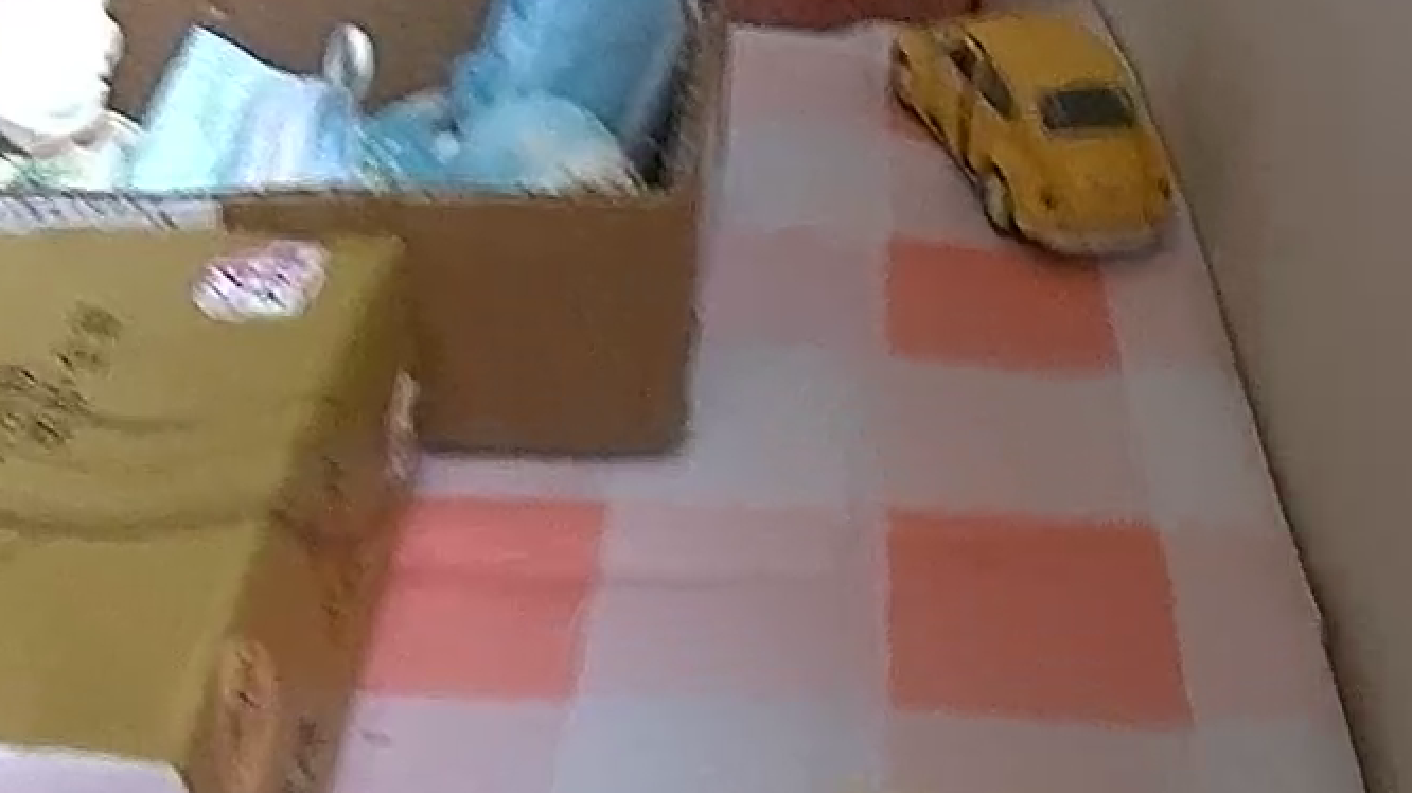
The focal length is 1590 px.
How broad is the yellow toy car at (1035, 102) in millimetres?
52
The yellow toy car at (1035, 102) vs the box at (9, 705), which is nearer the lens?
box
